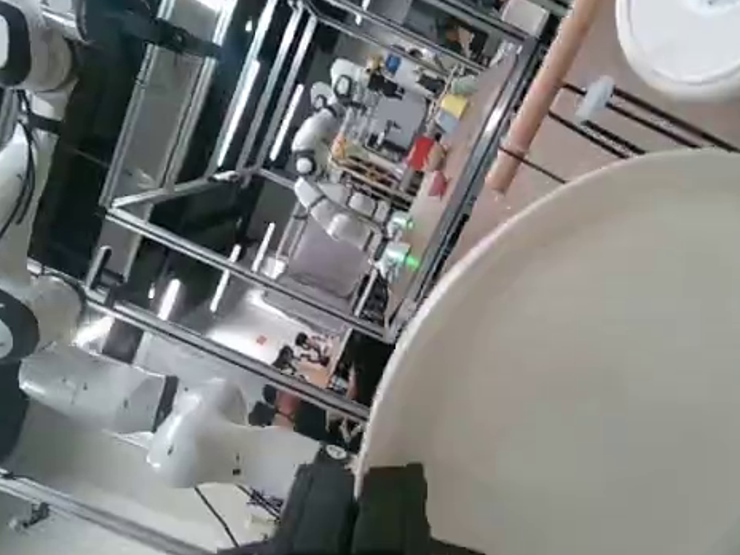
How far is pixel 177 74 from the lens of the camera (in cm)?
391.3

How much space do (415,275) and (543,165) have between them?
122.7 cm

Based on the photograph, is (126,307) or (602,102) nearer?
(602,102)

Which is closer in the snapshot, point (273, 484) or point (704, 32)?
point (704, 32)

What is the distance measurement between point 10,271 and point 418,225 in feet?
7.160

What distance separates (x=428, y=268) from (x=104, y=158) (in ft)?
10.791

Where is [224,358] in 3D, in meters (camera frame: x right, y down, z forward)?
(-0.396, 0.222, 1.699)

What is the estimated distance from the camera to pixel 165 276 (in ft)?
21.353

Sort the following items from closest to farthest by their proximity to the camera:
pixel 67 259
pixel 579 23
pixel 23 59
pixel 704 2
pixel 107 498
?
pixel 704 2, pixel 579 23, pixel 23 59, pixel 67 259, pixel 107 498

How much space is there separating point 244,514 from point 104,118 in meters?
3.539

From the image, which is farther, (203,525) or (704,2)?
(203,525)

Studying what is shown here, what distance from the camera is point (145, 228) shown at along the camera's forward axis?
7.509ft

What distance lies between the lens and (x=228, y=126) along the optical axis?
473.4 cm

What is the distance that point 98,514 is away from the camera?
180.1 centimetres

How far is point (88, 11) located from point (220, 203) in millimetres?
5072

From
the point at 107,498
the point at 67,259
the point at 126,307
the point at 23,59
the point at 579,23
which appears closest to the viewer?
the point at 579,23

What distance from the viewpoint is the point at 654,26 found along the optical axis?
253 mm

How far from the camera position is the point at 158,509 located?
582.5 cm

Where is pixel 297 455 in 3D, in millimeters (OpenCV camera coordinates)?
(-117, 289, 994)

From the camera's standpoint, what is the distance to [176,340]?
1.733 meters

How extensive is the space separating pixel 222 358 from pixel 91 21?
3.362 feet

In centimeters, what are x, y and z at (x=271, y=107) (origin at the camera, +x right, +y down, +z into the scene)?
(-79.6, -138.6, 515.5)

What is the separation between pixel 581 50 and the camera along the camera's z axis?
109.7cm
